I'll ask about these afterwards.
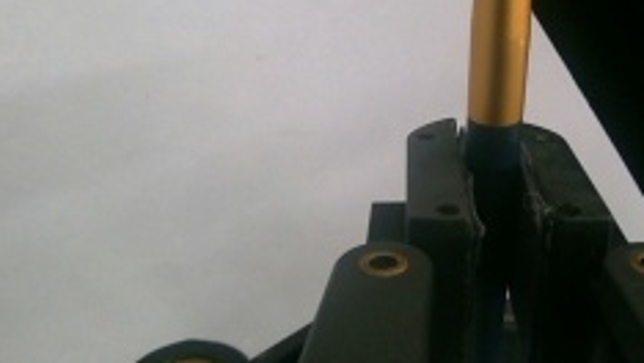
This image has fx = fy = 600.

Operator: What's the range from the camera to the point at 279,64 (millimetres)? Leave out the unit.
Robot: 246
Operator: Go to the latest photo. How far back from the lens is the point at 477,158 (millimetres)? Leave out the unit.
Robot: 88
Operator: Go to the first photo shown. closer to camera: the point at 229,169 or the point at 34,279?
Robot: point at 34,279
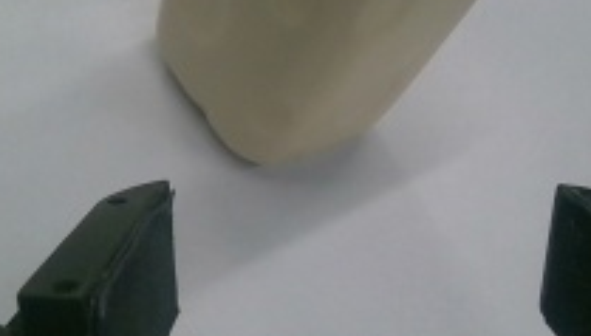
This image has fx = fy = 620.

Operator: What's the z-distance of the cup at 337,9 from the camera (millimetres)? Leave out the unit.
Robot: 170
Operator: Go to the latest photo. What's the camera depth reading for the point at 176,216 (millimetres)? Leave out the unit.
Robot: 214
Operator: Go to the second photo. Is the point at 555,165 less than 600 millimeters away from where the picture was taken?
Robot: yes
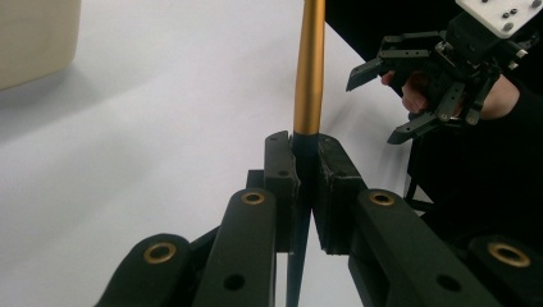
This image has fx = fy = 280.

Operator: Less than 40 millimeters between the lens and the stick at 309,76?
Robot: no
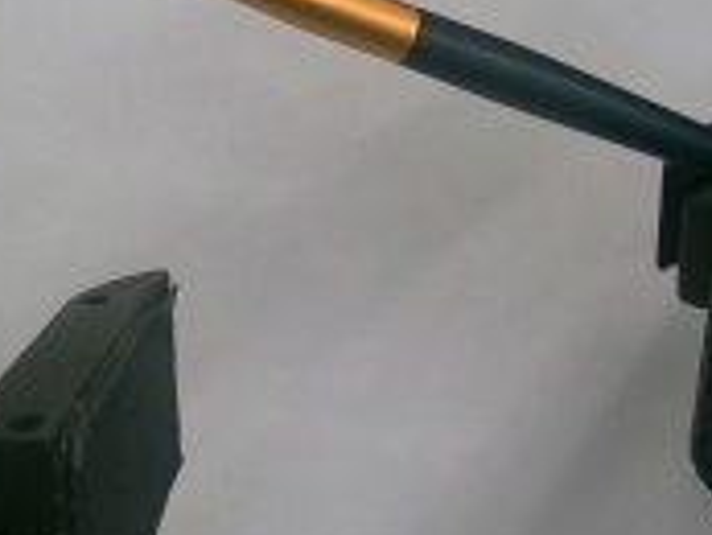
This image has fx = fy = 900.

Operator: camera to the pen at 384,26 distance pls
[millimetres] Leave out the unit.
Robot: 111
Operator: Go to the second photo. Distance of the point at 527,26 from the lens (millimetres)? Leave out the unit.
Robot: 375
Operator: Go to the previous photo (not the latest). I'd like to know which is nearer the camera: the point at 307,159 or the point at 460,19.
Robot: point at 307,159
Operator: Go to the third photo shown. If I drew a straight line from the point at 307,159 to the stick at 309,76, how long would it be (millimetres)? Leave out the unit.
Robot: 26
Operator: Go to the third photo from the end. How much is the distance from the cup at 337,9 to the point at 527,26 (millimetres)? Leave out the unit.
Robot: 245
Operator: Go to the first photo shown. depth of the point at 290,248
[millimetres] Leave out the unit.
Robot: 212
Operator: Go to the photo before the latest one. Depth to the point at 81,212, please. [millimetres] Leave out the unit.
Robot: 155
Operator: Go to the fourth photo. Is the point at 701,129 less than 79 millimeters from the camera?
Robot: no
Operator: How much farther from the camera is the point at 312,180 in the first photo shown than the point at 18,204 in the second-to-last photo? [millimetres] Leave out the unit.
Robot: 90
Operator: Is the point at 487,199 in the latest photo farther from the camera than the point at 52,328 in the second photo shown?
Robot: yes
